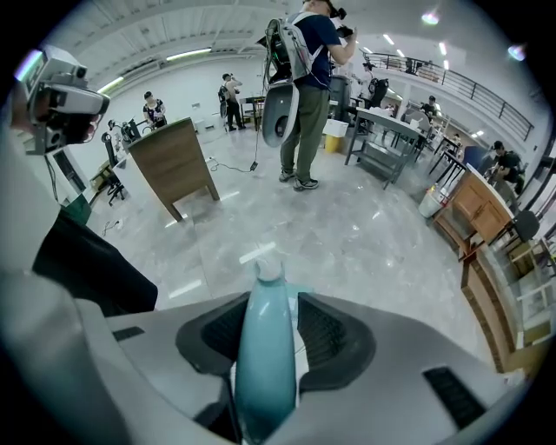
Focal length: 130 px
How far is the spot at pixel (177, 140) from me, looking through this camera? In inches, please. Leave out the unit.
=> 26.2
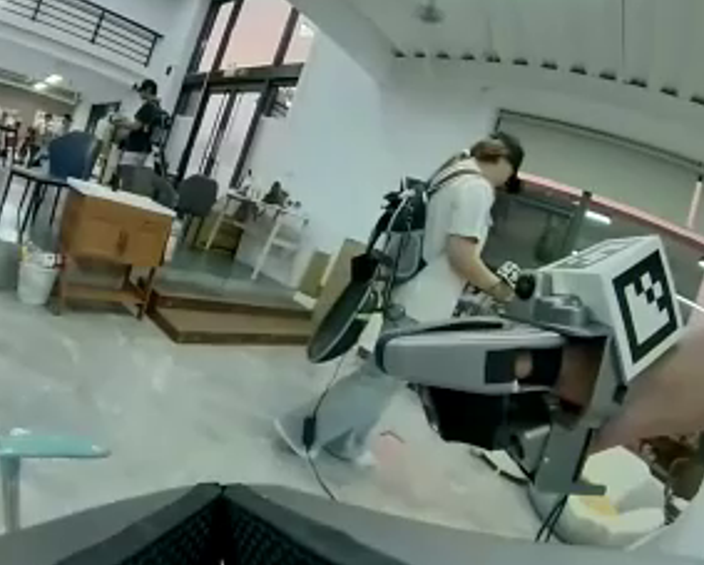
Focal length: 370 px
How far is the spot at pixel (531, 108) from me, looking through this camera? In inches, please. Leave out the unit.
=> 127.7
